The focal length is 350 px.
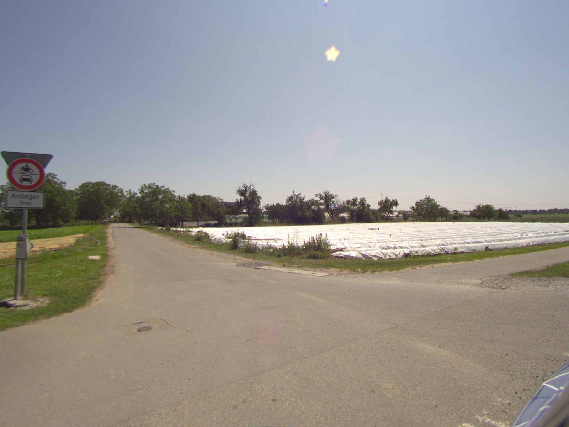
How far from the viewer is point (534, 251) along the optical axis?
1741cm

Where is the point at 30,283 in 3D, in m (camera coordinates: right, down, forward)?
(-6.27, 1.66, 8.46)

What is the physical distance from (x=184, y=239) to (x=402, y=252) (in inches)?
615

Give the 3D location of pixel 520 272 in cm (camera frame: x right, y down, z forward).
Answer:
(624, 150, 966)

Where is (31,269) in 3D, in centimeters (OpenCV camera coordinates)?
(-852, 183, 1157)

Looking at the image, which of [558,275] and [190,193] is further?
[190,193]

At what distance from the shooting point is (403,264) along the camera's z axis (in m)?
12.1

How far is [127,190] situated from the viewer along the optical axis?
216 feet

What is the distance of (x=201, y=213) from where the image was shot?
72136mm

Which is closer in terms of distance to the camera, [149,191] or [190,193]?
[149,191]

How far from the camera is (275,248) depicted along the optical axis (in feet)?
59.1

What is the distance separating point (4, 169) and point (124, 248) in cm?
1330

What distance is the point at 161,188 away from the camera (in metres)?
66.8

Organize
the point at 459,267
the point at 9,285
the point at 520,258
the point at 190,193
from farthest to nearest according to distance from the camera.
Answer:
the point at 190,193
the point at 520,258
the point at 459,267
the point at 9,285

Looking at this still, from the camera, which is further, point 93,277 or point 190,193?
point 190,193

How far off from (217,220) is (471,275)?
6964 centimetres

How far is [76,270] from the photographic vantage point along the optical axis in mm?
10595

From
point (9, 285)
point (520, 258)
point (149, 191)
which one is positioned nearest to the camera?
point (9, 285)

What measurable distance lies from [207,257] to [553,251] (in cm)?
1621

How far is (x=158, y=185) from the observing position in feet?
225

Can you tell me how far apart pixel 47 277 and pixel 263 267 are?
605cm

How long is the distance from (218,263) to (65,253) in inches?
295

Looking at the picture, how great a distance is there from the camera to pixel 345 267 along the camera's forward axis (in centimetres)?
1133
